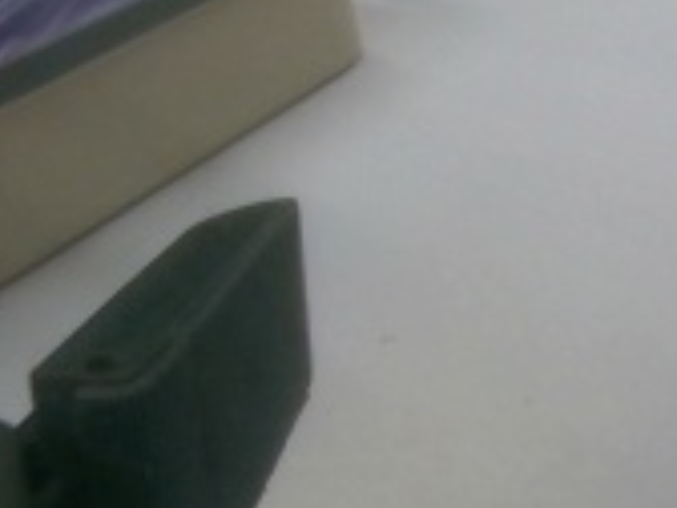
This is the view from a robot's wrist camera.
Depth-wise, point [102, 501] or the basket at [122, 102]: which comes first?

point [102, 501]

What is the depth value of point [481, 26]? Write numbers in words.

fifty centimetres

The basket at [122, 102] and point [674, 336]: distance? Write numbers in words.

twenty-seven centimetres

